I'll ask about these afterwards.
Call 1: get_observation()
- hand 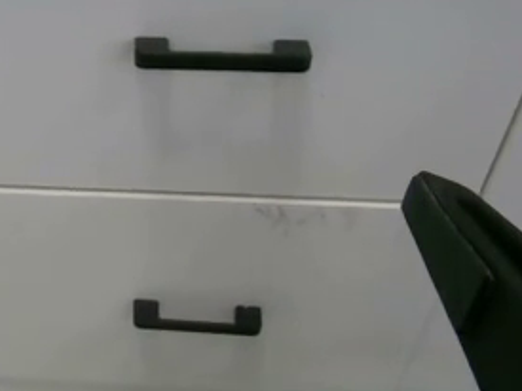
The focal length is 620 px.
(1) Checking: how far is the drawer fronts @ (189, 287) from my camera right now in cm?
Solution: 47
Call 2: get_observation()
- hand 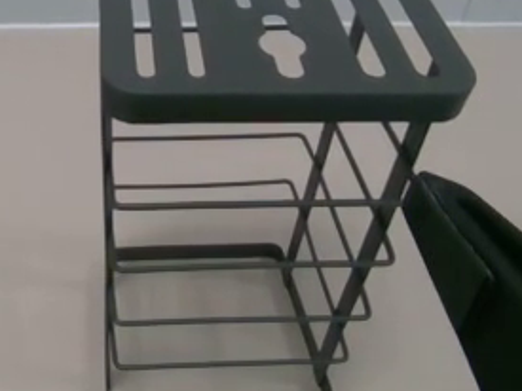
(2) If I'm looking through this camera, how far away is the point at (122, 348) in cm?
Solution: 33
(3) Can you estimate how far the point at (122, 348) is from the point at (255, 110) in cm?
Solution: 20
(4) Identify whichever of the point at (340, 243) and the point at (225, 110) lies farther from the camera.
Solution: point at (340, 243)
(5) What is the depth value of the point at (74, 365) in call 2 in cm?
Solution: 32
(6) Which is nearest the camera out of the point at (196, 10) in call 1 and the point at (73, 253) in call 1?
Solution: point at (196, 10) in call 1
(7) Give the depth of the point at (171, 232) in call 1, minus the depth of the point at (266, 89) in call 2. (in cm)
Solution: 26
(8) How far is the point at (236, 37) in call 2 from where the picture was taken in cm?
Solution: 20
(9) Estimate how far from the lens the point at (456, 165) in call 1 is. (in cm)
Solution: 44
